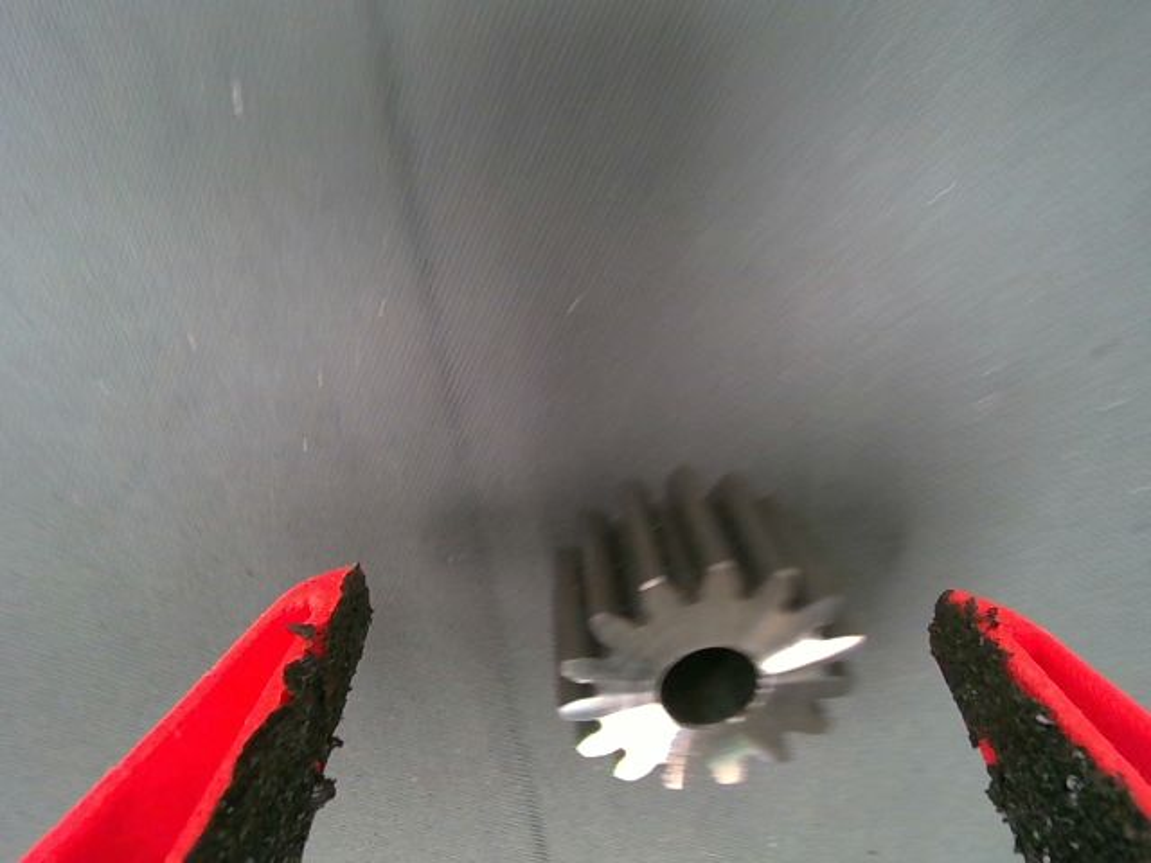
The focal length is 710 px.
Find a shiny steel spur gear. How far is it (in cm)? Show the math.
Position in the image: (666, 684)
Edge pixels: (615, 522), (760, 758)
Span in pixels = sqrt((760 - 615)^2 + (758 - 522)^2) = 277 px
True span ≈ 3.9 cm
Depth = focal length * true span / span in pixels = 710 * 3.9 / 277 = 10.0 cm
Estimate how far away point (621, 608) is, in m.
0.089
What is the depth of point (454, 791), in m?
0.138
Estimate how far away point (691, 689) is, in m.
0.098
